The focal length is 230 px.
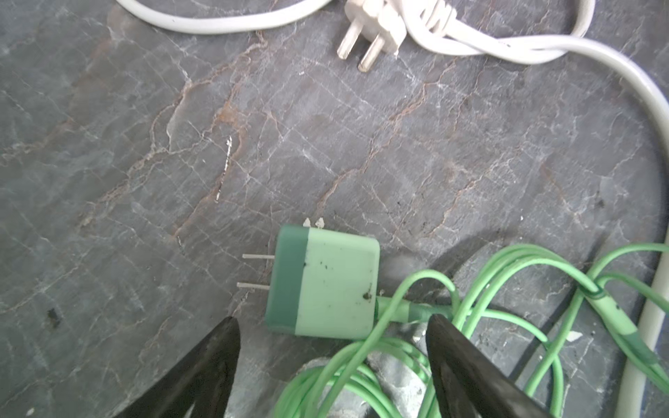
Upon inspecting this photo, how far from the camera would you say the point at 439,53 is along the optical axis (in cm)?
14.3

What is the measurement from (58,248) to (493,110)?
0.246m

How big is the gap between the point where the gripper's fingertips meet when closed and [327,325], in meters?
0.003

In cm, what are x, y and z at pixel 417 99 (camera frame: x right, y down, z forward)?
(4.9, -5.4, 13.8)

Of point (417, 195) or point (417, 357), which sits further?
point (417, 195)

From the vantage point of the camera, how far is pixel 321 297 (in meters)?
0.097

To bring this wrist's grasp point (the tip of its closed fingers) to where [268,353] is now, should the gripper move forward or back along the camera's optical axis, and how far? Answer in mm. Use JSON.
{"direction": "forward", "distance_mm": 22}

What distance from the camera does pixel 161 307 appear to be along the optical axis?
116 mm

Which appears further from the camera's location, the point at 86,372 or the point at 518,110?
the point at 518,110

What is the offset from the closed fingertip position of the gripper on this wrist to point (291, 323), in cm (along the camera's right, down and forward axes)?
(-1.7, -0.4, 0.0)

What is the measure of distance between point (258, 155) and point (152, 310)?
89 millimetres

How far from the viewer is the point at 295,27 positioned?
14.1 cm

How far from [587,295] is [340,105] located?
0.157m

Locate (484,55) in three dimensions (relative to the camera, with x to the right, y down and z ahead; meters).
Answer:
(0.093, -0.082, 0.145)

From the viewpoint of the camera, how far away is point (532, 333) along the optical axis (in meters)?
0.124

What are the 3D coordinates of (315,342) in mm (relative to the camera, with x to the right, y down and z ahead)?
(-9, 68, 118)

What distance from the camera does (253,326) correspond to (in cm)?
11.7

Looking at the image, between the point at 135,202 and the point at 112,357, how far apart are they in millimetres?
70

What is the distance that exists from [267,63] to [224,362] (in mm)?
139

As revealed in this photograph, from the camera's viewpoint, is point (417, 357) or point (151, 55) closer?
point (417, 357)

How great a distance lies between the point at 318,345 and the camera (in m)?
0.118

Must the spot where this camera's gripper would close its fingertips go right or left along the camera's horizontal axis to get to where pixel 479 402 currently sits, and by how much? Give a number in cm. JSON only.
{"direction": "right", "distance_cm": 4.0}

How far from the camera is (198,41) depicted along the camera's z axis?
0.447 feet

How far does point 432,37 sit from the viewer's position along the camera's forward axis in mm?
125
